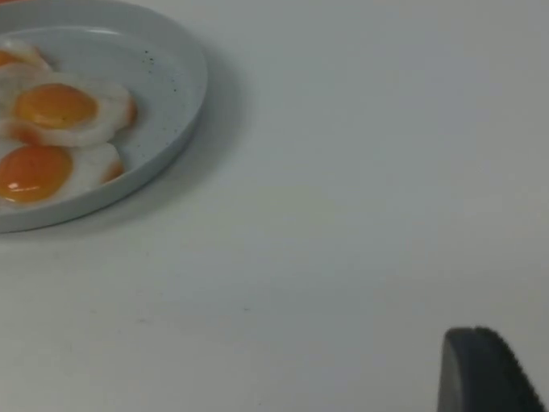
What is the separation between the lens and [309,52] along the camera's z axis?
1.403 ft

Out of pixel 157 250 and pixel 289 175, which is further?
pixel 289 175

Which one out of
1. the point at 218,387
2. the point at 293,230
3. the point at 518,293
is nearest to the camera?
the point at 218,387

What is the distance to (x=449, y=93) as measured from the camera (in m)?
0.396

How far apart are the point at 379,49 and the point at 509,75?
0.242 ft

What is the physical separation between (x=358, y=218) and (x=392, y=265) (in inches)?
1.21

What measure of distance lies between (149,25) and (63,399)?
238 millimetres

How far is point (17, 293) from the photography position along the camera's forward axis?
0.303 metres

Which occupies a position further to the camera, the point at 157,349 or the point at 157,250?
the point at 157,250

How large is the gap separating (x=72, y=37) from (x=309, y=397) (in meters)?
0.275

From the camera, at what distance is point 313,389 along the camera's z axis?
0.268 metres

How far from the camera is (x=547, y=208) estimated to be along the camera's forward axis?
1.090 feet

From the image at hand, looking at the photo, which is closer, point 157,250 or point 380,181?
point 157,250

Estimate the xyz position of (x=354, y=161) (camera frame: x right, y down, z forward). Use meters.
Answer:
(0.039, -0.022, 0.358)

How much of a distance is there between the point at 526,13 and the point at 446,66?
0.080 metres

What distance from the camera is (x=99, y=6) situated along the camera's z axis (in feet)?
1.434

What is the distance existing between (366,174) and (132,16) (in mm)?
180

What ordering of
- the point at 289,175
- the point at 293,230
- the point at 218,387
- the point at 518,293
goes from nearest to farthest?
the point at 218,387 → the point at 518,293 → the point at 293,230 → the point at 289,175

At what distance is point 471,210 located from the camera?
33.2 centimetres

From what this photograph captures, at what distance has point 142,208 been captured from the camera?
33.7cm

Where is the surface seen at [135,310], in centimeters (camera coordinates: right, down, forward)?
(-5.6, 4.2, 29.6)

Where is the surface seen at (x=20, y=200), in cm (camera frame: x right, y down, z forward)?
(-11.6, -0.3, 33.1)

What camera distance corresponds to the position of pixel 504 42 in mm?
430
